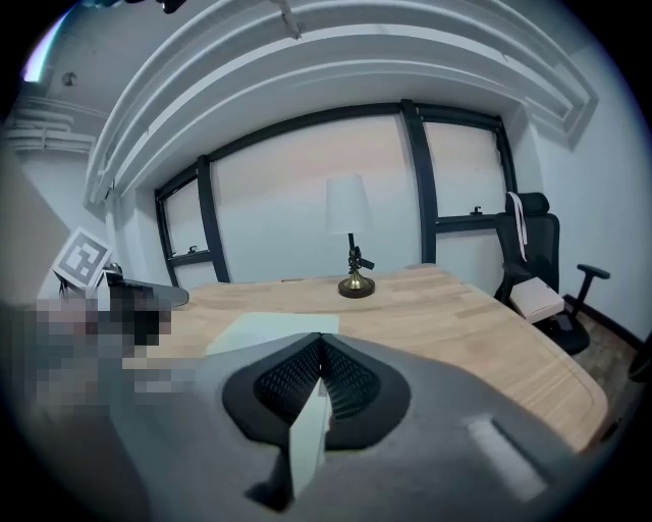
Question: How far does the camera sit from the spot at pixel column 414, row 263 (cm)? No need to be exact.
Answer: 99 centimetres

Question: Say which is more distant from the camera: the spot at pixel column 370, row 190 or the folder at column 270, row 329.
Answer: The spot at pixel column 370, row 190

Question: How far off is the spot at pixel column 268, row 237 from whoever took this picture (cm)? No need to be exact.
Answer: 111 centimetres

Question: Tell me the distance between the folder at column 270, row 329 and the spot at pixel column 401, row 188. In cm, please. No need to be exact.
Answer: 106 centimetres

Question: Does the camera see the spot at pixel column 269, row 253 from a shorter distance than the spot at pixel column 356, row 139? Reply YES or NO.
Answer: NO

